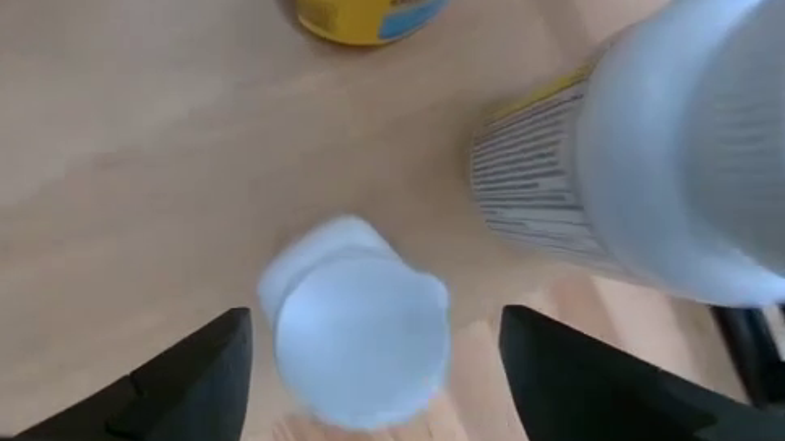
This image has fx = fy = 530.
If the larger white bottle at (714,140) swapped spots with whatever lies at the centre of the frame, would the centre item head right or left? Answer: right
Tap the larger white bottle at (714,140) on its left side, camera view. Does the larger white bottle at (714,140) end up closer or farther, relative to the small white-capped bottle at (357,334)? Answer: farther
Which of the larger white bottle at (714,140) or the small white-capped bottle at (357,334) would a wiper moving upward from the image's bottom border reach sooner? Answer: the small white-capped bottle
